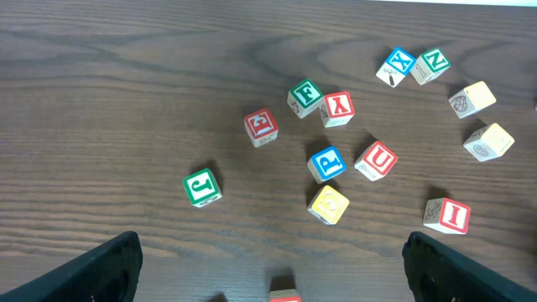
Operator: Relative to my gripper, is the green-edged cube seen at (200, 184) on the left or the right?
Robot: Left.
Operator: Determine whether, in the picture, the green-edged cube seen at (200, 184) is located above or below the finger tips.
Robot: Above.
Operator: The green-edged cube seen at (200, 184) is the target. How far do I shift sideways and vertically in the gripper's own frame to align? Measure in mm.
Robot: Left 73 mm, down 83 mm.
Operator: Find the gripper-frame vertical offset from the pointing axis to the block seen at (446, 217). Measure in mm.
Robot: Down 116 mm.
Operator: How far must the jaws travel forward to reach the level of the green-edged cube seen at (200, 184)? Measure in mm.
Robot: 169 mm.
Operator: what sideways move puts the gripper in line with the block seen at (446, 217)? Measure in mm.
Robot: Right 186 mm.
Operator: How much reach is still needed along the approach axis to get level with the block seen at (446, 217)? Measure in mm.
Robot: 154 mm.
